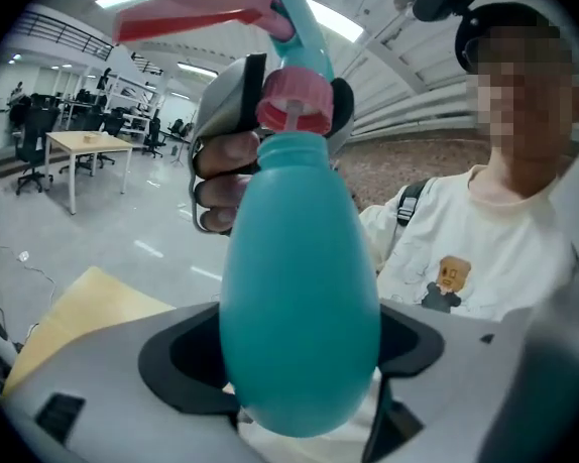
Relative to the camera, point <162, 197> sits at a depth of 87.9 in.
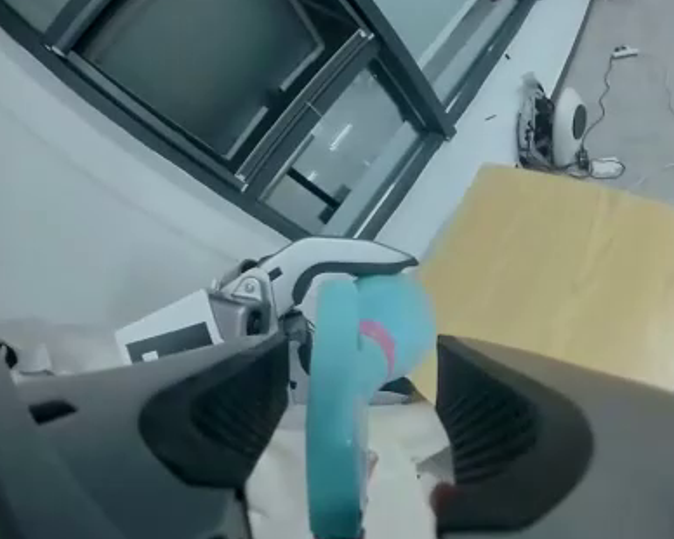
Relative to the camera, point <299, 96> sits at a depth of 34.3 in.
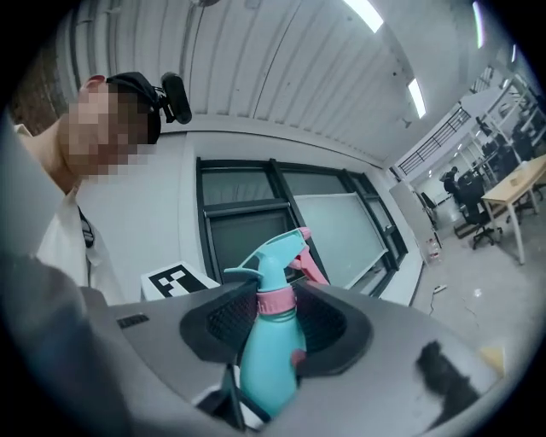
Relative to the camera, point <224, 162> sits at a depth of 57.9 in.
